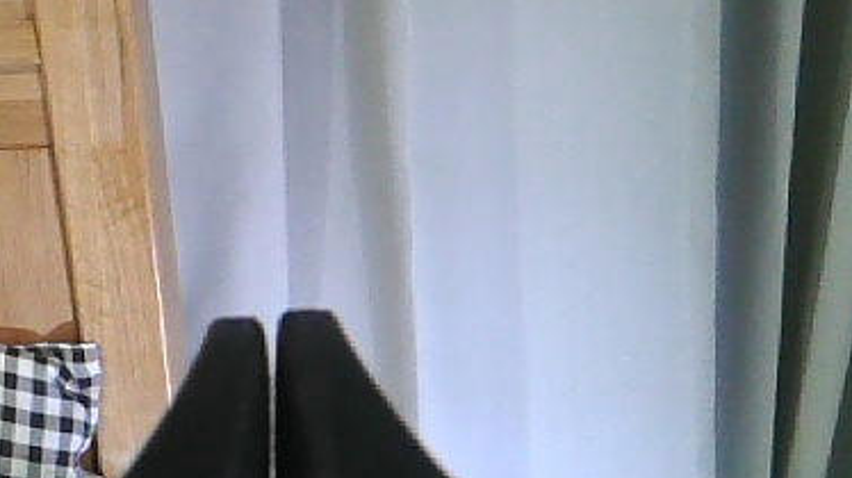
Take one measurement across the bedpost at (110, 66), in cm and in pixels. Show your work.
Real size ≈ 6.9 cm
Edge pixels: (42, 74), (151, 62)
Size in the image = √((151 - 42)² + (74 - 62)²) = 110 px
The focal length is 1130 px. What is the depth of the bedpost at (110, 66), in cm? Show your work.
Depth = focal length · real size / size in the image = 1130 · 6.9 / 110 = 70.9 cm
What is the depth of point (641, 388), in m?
0.860
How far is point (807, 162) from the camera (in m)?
0.933
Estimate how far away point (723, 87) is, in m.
0.875
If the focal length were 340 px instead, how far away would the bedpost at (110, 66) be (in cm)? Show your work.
Depth = focal length · real size / size in the image = 340 · 6.9 / 110 = 21.3 cm
